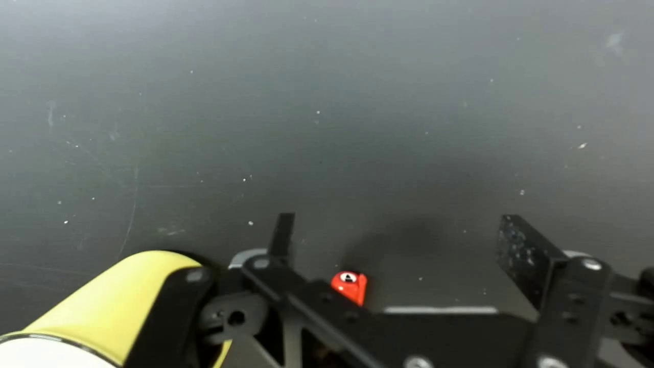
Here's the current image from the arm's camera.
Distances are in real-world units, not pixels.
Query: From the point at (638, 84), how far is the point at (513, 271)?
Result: 10.9cm
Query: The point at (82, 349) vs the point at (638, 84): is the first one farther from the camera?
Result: no
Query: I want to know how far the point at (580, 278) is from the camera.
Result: 10.6cm
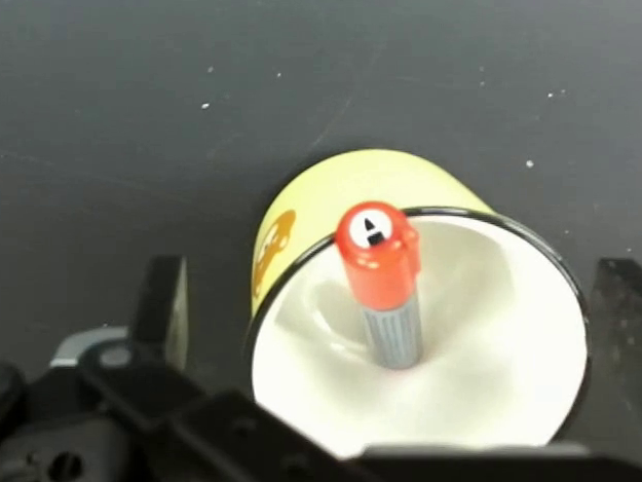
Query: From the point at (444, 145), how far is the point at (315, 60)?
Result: 5.8cm
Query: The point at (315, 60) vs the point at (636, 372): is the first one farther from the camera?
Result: yes
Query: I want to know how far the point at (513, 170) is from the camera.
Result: 29.1cm
